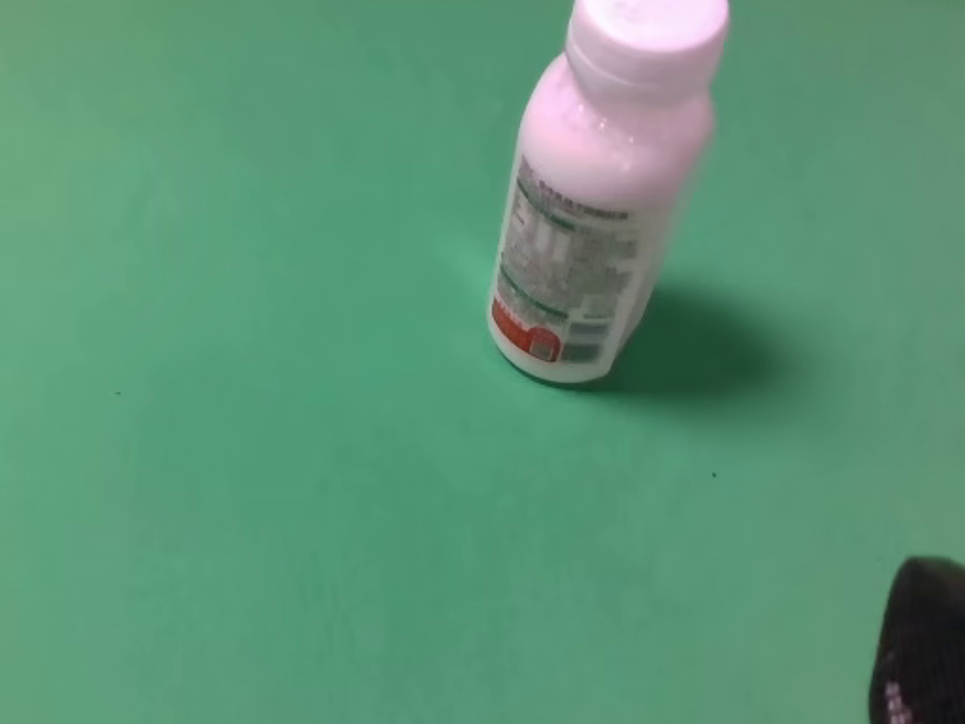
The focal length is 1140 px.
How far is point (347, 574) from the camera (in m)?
0.345
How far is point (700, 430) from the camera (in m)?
0.375
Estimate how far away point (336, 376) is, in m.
0.391
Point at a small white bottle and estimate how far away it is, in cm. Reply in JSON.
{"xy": [619, 114], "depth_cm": 28.7}
